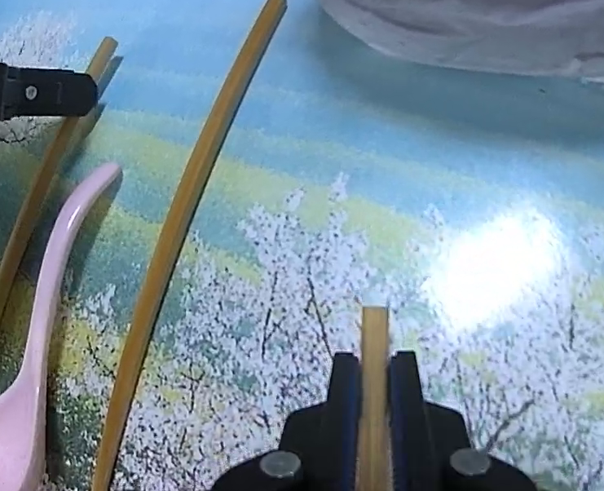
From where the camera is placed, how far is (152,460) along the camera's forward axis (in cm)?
15.2

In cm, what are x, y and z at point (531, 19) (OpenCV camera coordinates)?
(5.8, -5.9, 10.9)

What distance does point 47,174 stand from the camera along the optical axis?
0.202 meters

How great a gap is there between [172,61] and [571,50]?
159mm

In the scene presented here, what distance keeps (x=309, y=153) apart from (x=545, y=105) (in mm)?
84

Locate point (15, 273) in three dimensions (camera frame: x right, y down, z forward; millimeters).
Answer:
(-127, 13, 194)

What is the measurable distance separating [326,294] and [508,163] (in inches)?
2.82

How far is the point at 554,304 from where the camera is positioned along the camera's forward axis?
133mm

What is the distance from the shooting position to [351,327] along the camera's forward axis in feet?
0.485

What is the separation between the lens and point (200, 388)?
0.508 ft

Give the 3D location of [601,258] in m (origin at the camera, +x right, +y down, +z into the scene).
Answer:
(0.090, 0.004, 0.132)

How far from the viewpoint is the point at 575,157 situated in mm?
143

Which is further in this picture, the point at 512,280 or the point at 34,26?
the point at 34,26

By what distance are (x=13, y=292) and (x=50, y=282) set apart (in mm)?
39

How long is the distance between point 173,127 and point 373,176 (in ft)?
0.275

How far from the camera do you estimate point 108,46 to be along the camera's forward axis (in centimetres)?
21.3

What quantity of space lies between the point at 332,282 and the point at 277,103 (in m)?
0.071

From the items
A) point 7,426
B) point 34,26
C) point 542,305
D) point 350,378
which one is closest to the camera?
point 350,378

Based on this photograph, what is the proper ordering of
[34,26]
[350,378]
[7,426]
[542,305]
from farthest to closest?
1. [34,26]
2. [7,426]
3. [542,305]
4. [350,378]

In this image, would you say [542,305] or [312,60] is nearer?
[542,305]

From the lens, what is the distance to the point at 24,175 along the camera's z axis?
0.210 meters

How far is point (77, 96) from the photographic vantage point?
0.616 ft
